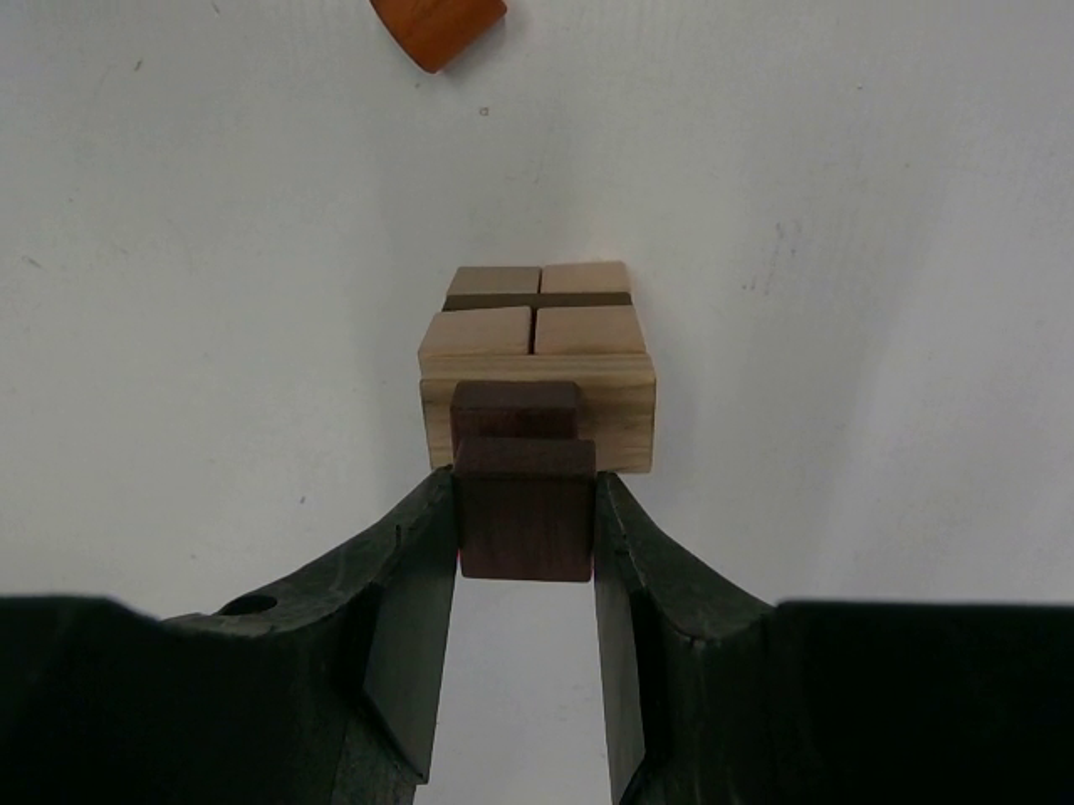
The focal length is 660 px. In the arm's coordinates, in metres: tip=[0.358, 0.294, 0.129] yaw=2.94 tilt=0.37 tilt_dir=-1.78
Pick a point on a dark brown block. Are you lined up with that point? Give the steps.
Dark brown block: pixel (526, 512)
Going straight down, the gripper lands at: (526, 480)
Gap right in the picture ≈ 0.001 m
Gap up in the picture ≈ 0.001 m
Picture right, in the arm's axes = (cos(yaw), sin(yaw)) = (cos(2.94), sin(2.94)) = (-0.980, 0.200)
Picture up, in the arm's axes = (-sin(yaw), cos(yaw)) = (-0.200, -0.980)
Move = gap right · picture right + gap up · picture up = 0.001 · (-0.980, 0.200) + 0.001 · (-0.200, -0.980) = (-0.001, -0.001) m
Target = tip + move = (0.358, 0.294) + (-0.001, -0.001) = (0.357, 0.293) m
Length of the move = √((-0.001)² + (-0.001)²) = 0.001 m
Lined up (within 0.02 m)? 0.001 < 0.02, so yes
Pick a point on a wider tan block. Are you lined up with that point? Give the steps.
Wider tan block: pixel (625, 418)
Going straight down, the gripper lands at: (526, 480)
Gap right in the picture ≈ 0.025 m
Gap up in the picture ≈ 0.002 m
Picture right, in the arm's axes = (cos(yaw), sin(yaw)) = (cos(2.94), sin(2.94)) = (-0.980, 0.200)
Picture up, in the arm's axes = (-sin(yaw), cos(yaw)) = (-0.200, -0.980)
Move = gap right · picture right + gap up · picture up = 0.025 · (-0.980, 0.200) + 0.002 · (-0.200, -0.980) = (-0.025, 0.003) m
Target = tip + move = (0.358, 0.294) + (-0.025, 0.003) = (0.333, 0.297) m
Length of the move = √((-0.025)² + 0.003²) = 0.025 m
Lined up (within 0.02 m)? 0.025 ≥ 0.02, so no
